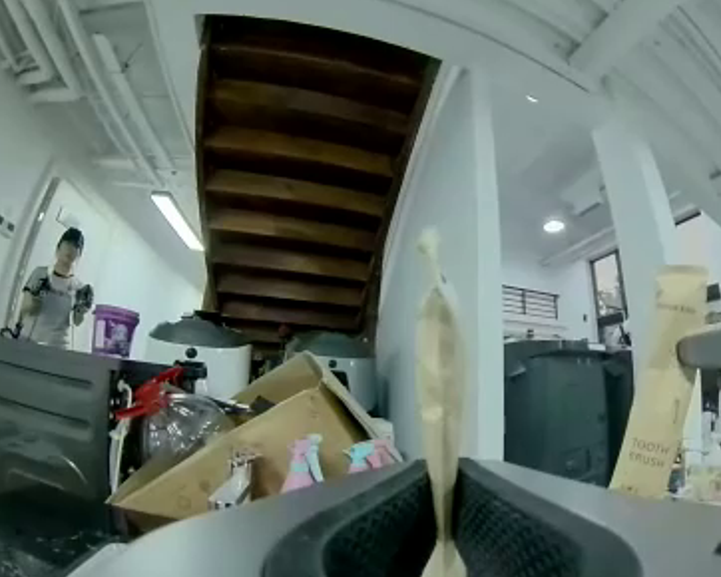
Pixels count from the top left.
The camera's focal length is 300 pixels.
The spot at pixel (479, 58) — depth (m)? 1.20
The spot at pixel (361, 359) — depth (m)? 1.58
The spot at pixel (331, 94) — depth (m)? 1.60
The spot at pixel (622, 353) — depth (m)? 1.10
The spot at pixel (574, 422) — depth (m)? 0.86
